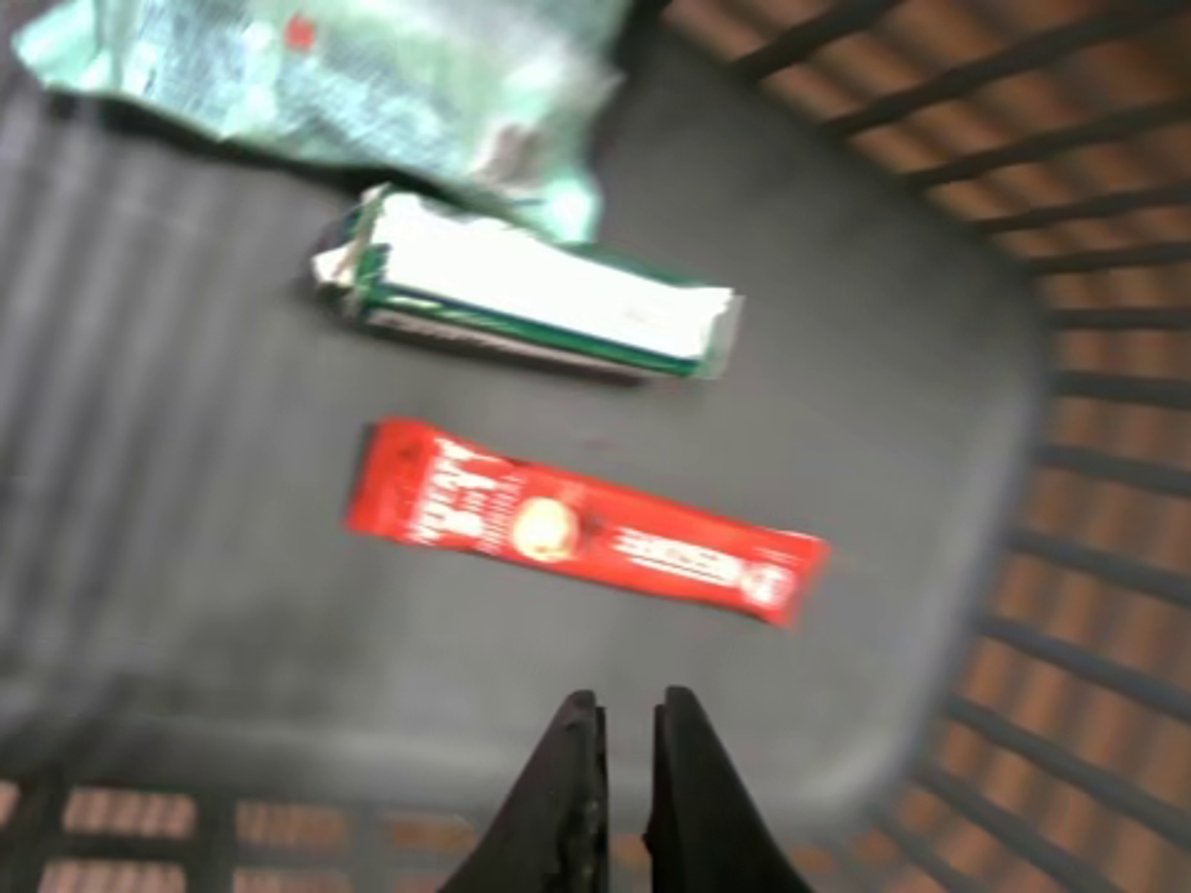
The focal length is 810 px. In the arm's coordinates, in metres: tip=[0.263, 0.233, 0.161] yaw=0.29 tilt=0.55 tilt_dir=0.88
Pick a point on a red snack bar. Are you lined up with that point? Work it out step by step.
Red snack bar: pixel (447, 497)
Spot straight below the gripper: (399, 500)
Error right in the picture ≈ 0.012 m
Error up in the picture ≈ 0.001 m
Picture right, in the arm's axes = (cos(yaw), sin(yaw)) = (cos(0.29), sin(0.29)) = (0.958, 0.286)
Picture up, in the arm's axes = (-sin(yaw), cos(yaw)) = (-0.286, 0.958)
Move = error right × picture right + error up × picture up = 0.012 × (0.958, 0.286) + 0.001 × (-0.286, 0.958) = (0.011, 0.004) m
Target = tip + move = (0.263, 0.233) + (0.011, 0.004) = (0.274, 0.237) m
Distance to move = √(0.011² + 0.004²) = 0.012 m
Lined up (within 0.02 m)? 0.012 < 0.02, so yes
